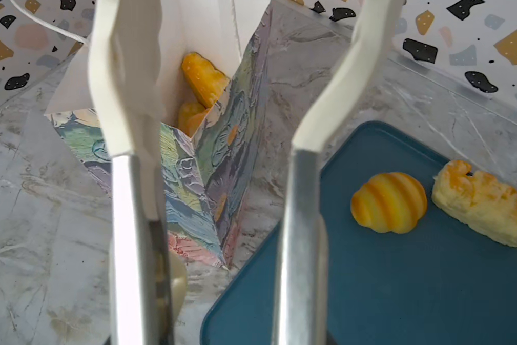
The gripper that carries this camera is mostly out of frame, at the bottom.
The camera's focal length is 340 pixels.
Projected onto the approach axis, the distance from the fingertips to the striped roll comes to 0.27 m.
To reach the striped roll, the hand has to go right.
